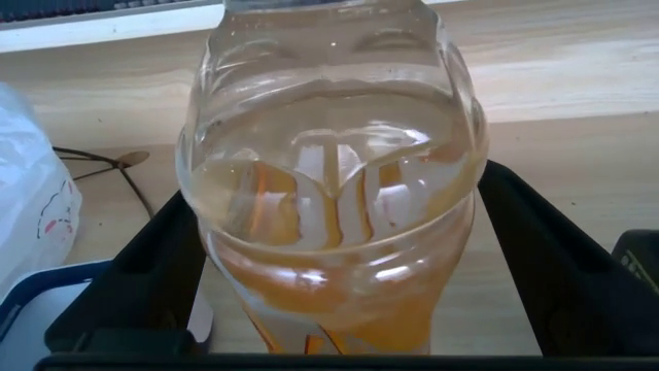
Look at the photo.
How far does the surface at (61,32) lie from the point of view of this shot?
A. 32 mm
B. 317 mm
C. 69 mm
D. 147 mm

B.

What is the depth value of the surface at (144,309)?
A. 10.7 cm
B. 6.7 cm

B.

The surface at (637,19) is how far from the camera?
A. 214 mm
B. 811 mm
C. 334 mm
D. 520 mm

C.

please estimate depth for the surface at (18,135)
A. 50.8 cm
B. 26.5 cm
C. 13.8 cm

B.

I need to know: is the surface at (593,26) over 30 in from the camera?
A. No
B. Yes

A.

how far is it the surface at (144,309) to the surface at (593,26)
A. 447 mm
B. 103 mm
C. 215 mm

A.

